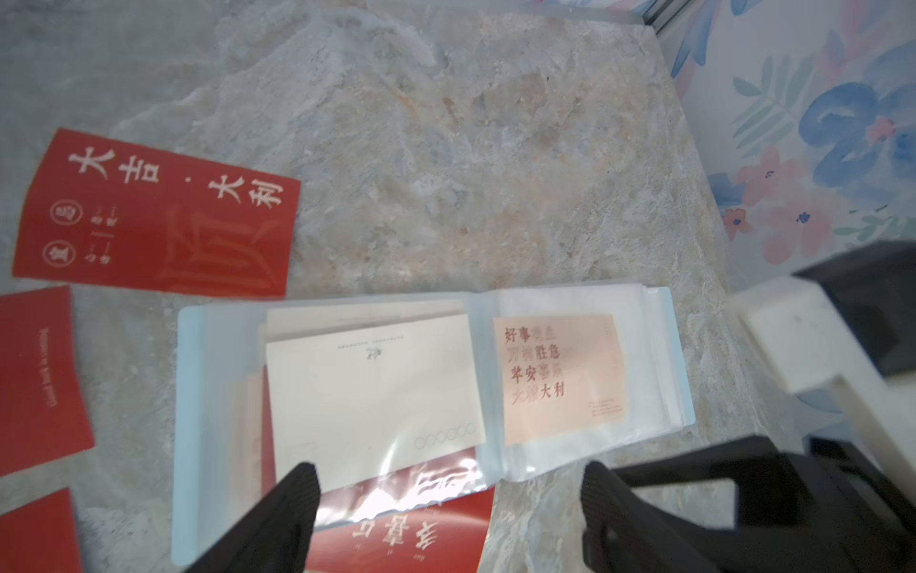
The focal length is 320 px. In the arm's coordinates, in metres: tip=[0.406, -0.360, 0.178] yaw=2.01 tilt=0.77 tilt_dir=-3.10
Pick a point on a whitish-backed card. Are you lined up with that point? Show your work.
Whitish-backed card: at (371, 396)
Spot straight below the gripper: (381, 416)
Gap right in the picture ≈ -0.007 m
Gap up in the picture ≈ 0.013 m
Picture right, in the arm's axes = (cos(yaw), sin(yaw)) = (cos(2.01), sin(2.01)) = (-0.425, 0.905)
Picture up, in the arm's axes = (-sin(yaw), cos(yaw)) = (-0.905, -0.425)
Move = gap right × picture right + gap up × picture up = -0.007 × (-0.425, 0.905) + 0.013 × (-0.905, -0.425) = (-0.009, -0.012) m
Target = tip + move = (0.406, -0.360) + (-0.009, -0.012) = (0.397, -0.372) m
Distance to move = √((-0.009)² + (-0.012)²) = 0.015 m
Lined up (within 0.02 m)? 0.015 < 0.02, so yes
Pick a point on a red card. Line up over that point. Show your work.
Red card: at (411, 536)
Spot straight below the gripper: (381, 416)
Gap right in the picture ≈ 0.028 m
Gap up in the picture ≈ -0.081 m
Picture right, in the arm's axes = (cos(yaw), sin(yaw)) = (cos(2.01), sin(2.01)) = (-0.425, 0.905)
Picture up, in the arm's axes = (-sin(yaw), cos(yaw)) = (-0.905, -0.425)
Move = gap right × picture right + gap up × picture up = 0.028 × (-0.425, 0.905) + (-0.081) × (-0.905, -0.425) = (0.061, 0.060) m
Target = tip + move = (0.406, -0.360) + (0.061, 0.060) = (0.467, -0.300) m
Distance to move = √(0.061² + 0.060²) = 0.086 m
Lined up before moving (within 0.02 m)? 0.086 ≥ 0.02, so no
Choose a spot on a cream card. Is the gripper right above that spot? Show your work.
Cream card: at (560, 377)
Spot straight below the gripper: (381, 416)
Gap right in the picture ≈ 0.156 m
Gap up in the picture ≈ 0.023 m
Picture right, in the arm's axes = (cos(yaw), sin(yaw)) = (cos(2.01), sin(2.01)) = (-0.425, 0.905)
Picture up, in the arm's axes = (-sin(yaw), cos(yaw)) = (-0.905, -0.425)
Move = gap right × picture right + gap up × picture up = 0.156 × (-0.425, 0.905) + 0.023 × (-0.905, -0.425) = (-0.087, 0.131) m
Target = tip + move = (0.406, -0.360) + (-0.087, 0.131) = (0.319, -0.229) m
Distance to move = √((-0.087)² + 0.131²) = 0.157 m
Lined up (within 0.02 m)? 0.157 ≥ 0.02, so no
